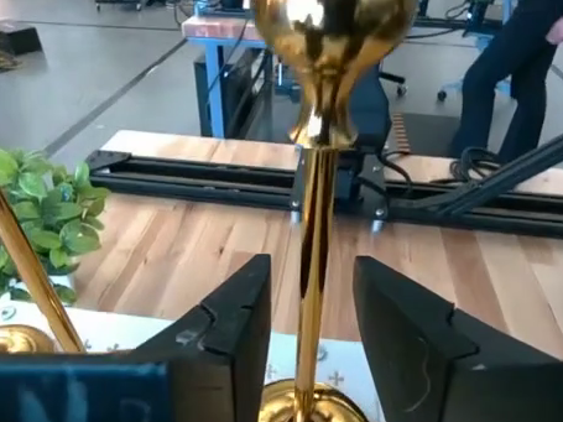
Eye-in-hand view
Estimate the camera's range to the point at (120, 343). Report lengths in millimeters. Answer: Close to 204 mm.
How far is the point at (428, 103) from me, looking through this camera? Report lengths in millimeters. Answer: 2943 mm or so.
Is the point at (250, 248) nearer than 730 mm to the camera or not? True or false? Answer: true
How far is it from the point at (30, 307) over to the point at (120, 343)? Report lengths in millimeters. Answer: They're about 63 mm apart.
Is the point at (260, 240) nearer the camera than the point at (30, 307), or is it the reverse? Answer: The point at (30, 307) is closer.
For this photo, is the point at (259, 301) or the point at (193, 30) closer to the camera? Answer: The point at (259, 301) is closest.
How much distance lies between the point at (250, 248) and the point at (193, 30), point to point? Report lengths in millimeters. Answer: Approximately 1486 mm.
